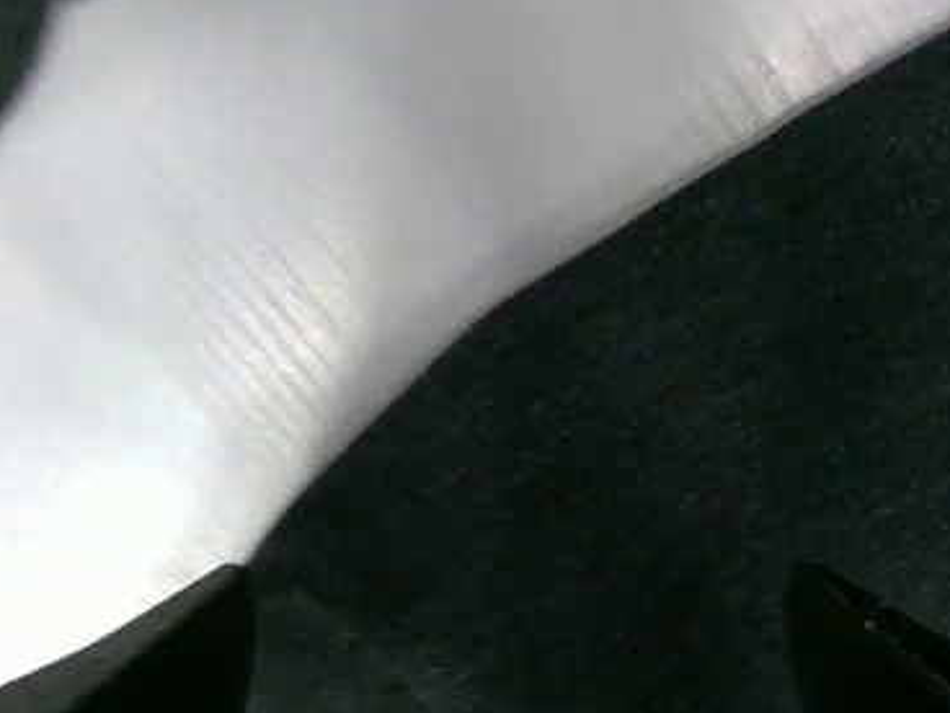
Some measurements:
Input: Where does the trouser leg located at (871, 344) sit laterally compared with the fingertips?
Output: Roughly 5.1 cm to the right.
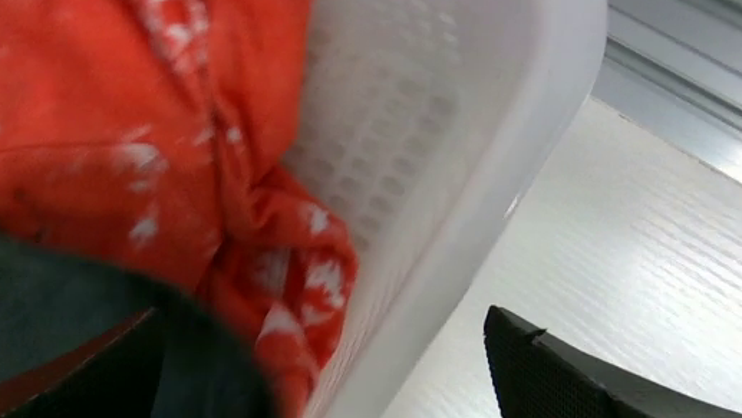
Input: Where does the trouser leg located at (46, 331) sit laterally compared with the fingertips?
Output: Roughly 9.5 cm to the left.
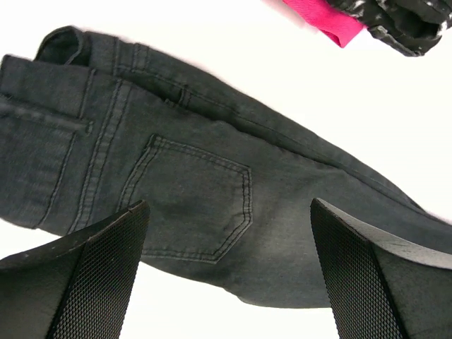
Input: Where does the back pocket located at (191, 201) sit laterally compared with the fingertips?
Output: Roughly 3.6 cm to the left.
